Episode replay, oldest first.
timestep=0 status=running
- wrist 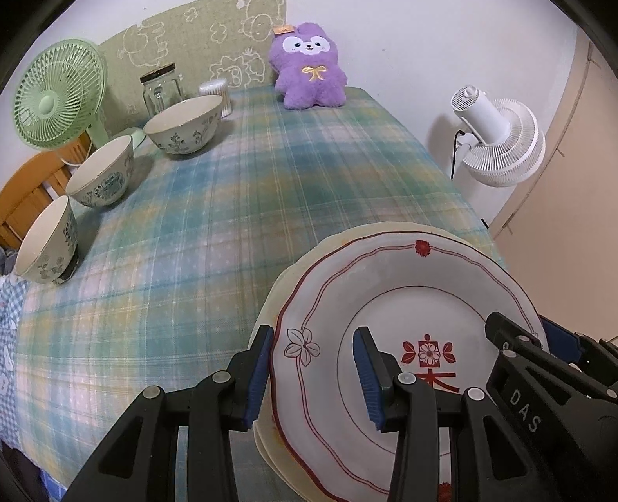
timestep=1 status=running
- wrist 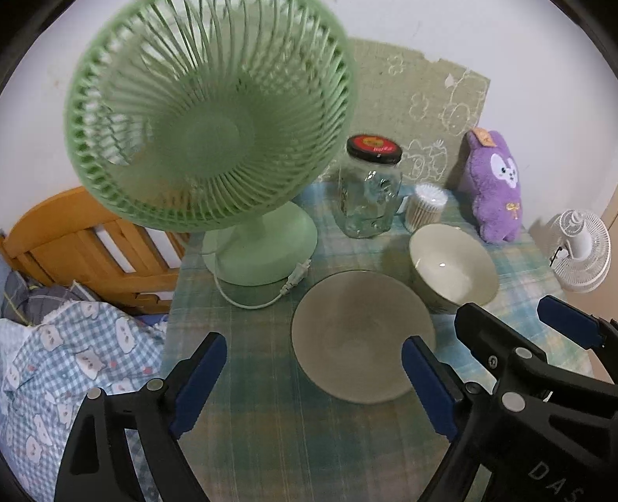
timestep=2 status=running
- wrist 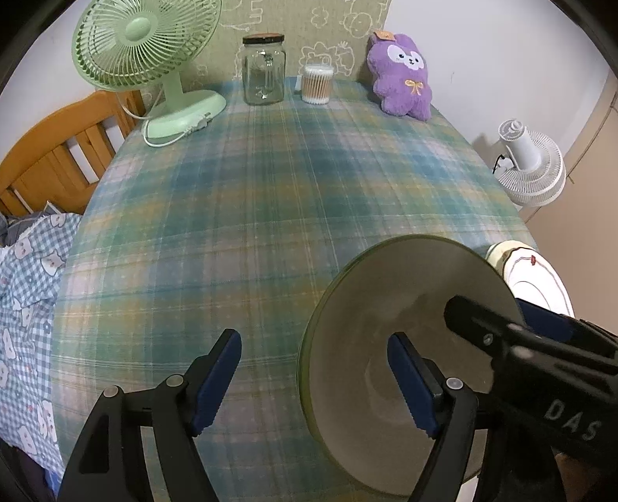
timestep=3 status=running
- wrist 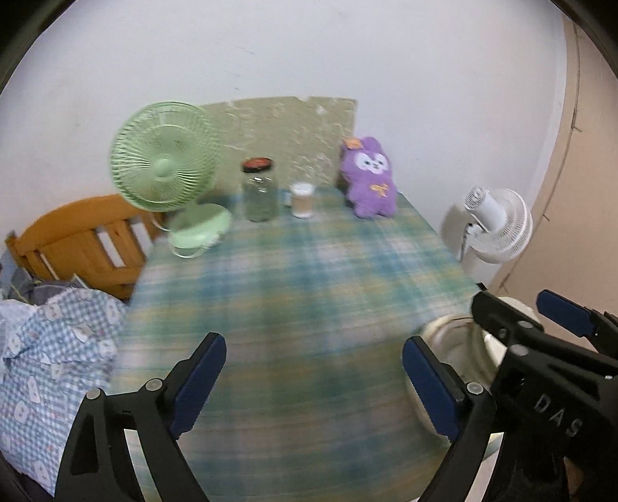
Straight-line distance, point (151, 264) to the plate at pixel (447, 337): 58.7 centimetres.
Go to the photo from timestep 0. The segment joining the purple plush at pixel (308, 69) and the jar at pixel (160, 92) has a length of 27.2 centimetres.
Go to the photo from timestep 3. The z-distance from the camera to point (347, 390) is 28.2 centimetres.
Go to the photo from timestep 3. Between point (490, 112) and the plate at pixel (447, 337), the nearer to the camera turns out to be the plate at pixel (447, 337).
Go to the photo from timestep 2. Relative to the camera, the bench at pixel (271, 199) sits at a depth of 25.9 centimetres.
